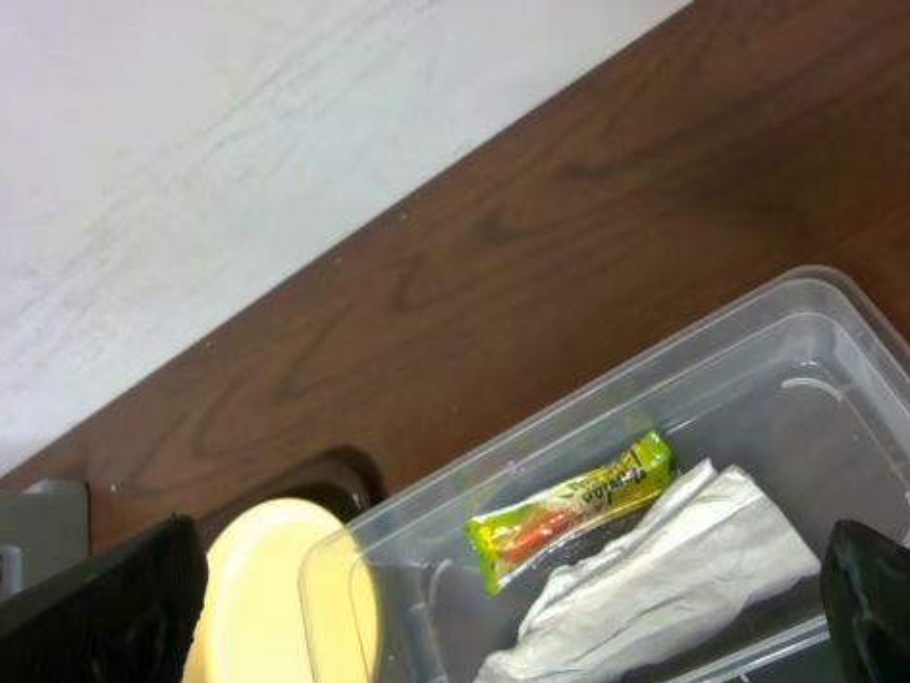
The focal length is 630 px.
How far does the hand have to reach forward to get level with the yellow-green wrapper at (608, 492)? I need it in cm. approximately 21.6 cm
does the tool need to go right to center on the white napkin at (714, 552) yes
how much to nudge the hand left or right for the yellow-green wrapper at (608, 492)
I need it in cm. right 5.7 cm
Along the line the hand is pointing, how far ahead of the fingertips does the white napkin at (714, 552) lie? I need it in cm. approximately 17.7 cm
